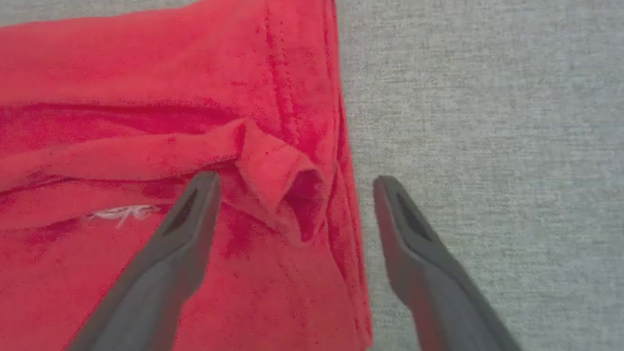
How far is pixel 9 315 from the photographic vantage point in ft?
0.46

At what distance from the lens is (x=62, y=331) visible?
0.451 ft

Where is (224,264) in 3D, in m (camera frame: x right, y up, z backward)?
(-0.029, -0.029, -0.130)

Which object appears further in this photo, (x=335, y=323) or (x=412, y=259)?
(x=335, y=323)

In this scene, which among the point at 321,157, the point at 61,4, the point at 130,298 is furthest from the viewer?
the point at 61,4

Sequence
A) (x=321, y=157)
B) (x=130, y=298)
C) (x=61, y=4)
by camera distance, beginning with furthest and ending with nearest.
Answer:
(x=61, y=4) → (x=321, y=157) → (x=130, y=298)

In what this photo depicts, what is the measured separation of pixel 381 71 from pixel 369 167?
3.4 cm

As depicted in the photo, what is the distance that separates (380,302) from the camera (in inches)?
5.08

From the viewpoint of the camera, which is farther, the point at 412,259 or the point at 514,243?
the point at 514,243

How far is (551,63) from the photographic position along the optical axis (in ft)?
0.43

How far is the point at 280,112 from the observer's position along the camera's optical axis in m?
0.12

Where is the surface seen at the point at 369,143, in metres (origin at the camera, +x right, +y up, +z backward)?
(0.020, 0.011, -0.133)

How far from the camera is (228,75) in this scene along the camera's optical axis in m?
0.12

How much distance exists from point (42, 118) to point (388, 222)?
0.13 meters

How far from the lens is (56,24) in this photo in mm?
139

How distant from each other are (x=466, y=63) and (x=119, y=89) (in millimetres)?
119

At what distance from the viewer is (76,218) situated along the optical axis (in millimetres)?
138

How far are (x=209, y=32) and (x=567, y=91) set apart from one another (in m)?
0.12

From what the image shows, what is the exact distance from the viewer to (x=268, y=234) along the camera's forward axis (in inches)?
4.96

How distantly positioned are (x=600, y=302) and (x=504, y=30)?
9.0 cm

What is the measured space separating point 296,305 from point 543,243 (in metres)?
0.08

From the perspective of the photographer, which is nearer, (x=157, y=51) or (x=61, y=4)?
(x=157, y=51)

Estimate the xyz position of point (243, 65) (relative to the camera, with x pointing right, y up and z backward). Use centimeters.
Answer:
(-2.2, 3.6, -12.3)
